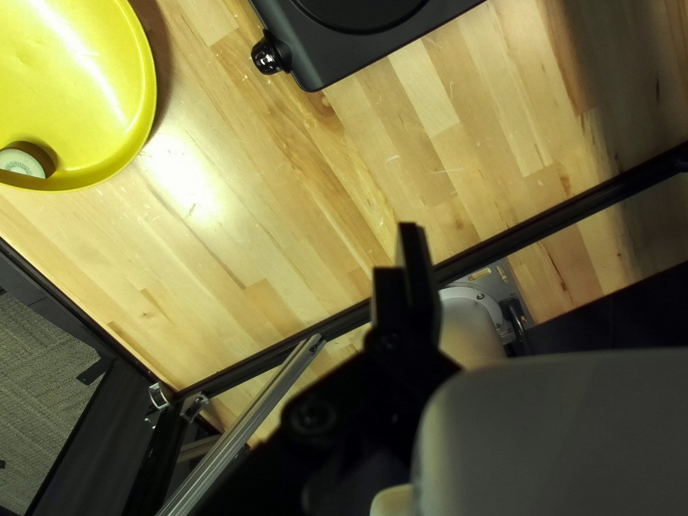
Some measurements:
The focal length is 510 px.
### Which sits in front relative to the camera, the surface at (607, 186) or the surface at (76, 413)?
the surface at (607, 186)

### What distance separates the surface at (303, 80) from the camera?
44 cm

### For this image, determine the depth of the surface at (585, 48).
49 cm

### For this image, determine the depth of the surface at (92, 210).
56 cm

### Quick sanity check: the surface at (499, 146) more than 100 cm out from the camera? (Y/N)
N

### depth of the surface at (599, 409)
7 cm

### Quick check: how far is the surface at (599, 409) from the surface at (76, 413)?
238 cm

